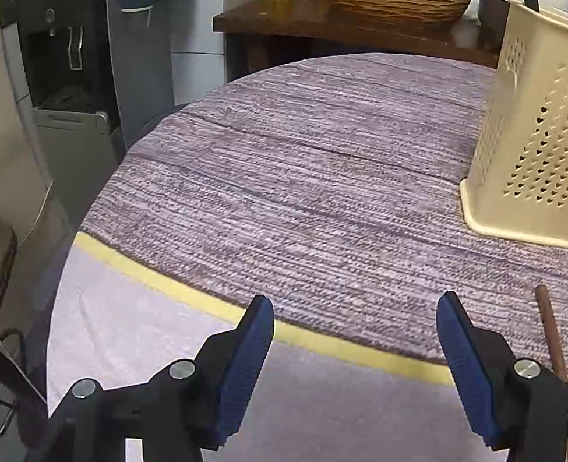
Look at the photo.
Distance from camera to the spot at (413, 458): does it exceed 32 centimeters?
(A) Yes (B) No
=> B
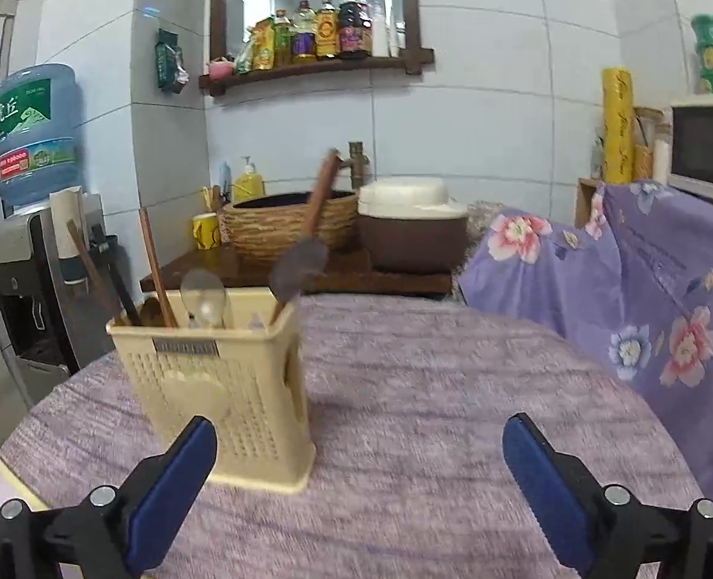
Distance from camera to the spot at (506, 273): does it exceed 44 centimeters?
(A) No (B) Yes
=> B
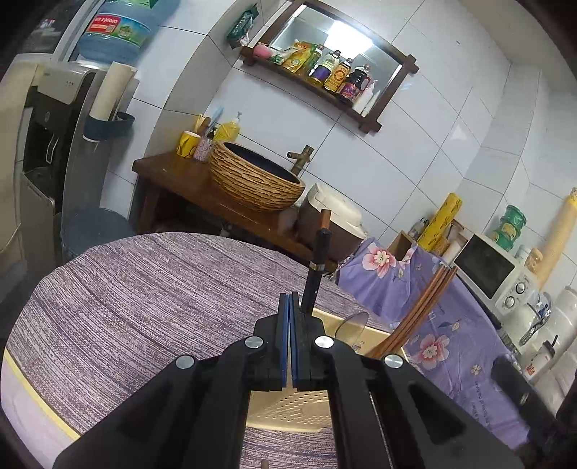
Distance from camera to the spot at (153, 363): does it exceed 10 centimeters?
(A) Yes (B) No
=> A
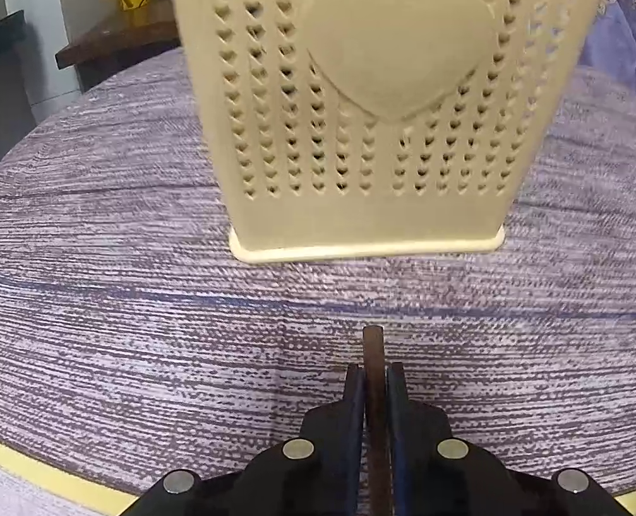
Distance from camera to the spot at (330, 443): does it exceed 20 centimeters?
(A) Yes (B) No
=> B
